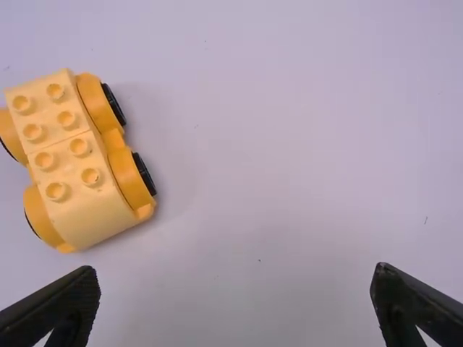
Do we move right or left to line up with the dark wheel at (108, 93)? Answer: left
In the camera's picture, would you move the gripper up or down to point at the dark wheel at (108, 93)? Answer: up
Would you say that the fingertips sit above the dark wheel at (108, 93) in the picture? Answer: no
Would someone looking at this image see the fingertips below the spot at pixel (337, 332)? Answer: no
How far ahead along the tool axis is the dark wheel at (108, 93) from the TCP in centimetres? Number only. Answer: 9.1
